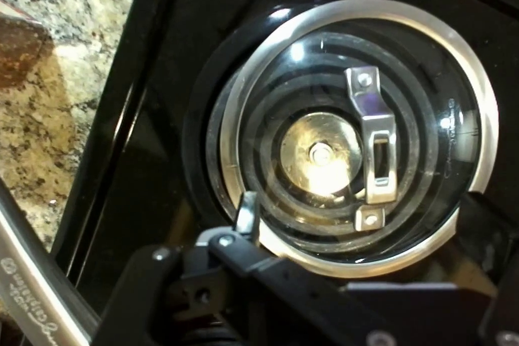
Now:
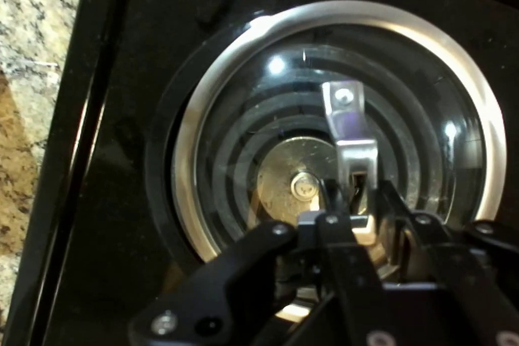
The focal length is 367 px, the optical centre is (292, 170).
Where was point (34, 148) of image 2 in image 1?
[74, 109]
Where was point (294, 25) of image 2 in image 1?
[325, 15]
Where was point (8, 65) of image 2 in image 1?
[57, 32]
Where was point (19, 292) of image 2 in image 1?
[62, 233]
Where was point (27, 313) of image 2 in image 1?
[68, 252]
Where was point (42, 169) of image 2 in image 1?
[93, 124]
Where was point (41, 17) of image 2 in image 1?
out of view
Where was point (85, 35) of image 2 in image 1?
[142, 10]
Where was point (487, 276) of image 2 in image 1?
on the gripper
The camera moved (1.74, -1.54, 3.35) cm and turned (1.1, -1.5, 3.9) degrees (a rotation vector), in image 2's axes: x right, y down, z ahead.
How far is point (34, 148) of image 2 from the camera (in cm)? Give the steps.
Same point in image 1: (74, 109)
Lens distortion: small
Corrected for the turn = (74, 109) rotated by (-1.1, 1.5, -3.9) degrees = (84, 131)
Shift in x = 84 - 34 = 50 px
Pixels from centre = 84 - 292 = -208 px
Depth = (focal length * move right - pixels from centre * move ahead) / shift = (367 * 1.74 - (-208) * 3.35) / 50 = (638.58 - (-696.8)) / 50 = 1335.38 / 50 = 26.7 cm
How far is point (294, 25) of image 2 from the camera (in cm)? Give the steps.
Same point in image 1: (325, 15)
Lens distortion: small
Corrected for the turn = (325, 15) rotated by (-1.1, 1.5, -3.9) degrees = (324, 21)
Shift in x = 324 - 294 = 30 px
Pixels from centre = 324 - 292 = 32 px
Depth = (focal length * move right - pixels from centre * move ahead) / shift = (367 * 1.74 - 32 * 3.35) / 30 = (638.58 - 107.2) / 30 = 531.38 / 30 = 17.7 cm
